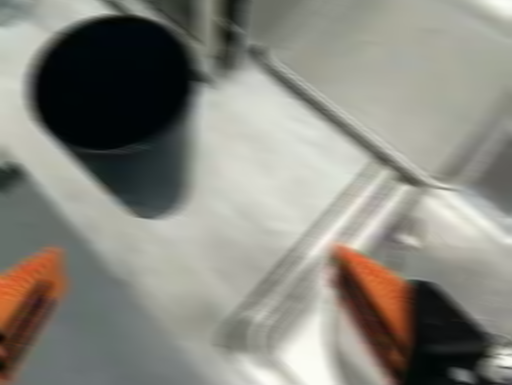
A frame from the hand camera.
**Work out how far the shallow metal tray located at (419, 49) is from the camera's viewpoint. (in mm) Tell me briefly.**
Somewhere near 416 millimetres.

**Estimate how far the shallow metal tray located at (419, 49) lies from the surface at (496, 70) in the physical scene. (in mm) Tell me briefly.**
About 84 millimetres apart.

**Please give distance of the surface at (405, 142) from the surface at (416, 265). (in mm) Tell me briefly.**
Around 260 millimetres.

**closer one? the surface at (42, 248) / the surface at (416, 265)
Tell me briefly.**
The surface at (416, 265), by the look of it.

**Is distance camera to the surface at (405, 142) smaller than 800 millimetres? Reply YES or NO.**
YES

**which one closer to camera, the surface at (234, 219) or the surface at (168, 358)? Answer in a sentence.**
The surface at (234, 219) is nearer.

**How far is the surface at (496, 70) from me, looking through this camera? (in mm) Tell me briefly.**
Maybe 417 millimetres.

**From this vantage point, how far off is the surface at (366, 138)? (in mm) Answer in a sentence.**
It's 351 millimetres away.

